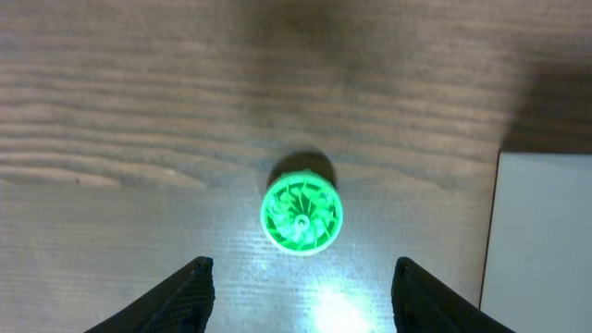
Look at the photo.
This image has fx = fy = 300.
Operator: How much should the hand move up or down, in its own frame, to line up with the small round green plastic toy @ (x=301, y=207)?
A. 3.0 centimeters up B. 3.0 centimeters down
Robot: B. 3.0 centimeters down
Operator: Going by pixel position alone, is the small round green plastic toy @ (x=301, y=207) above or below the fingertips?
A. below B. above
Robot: B. above
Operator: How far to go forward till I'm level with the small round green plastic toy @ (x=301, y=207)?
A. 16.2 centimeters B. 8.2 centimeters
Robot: B. 8.2 centimeters
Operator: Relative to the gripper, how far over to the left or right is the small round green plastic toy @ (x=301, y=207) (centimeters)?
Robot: 0.2 centimeters right
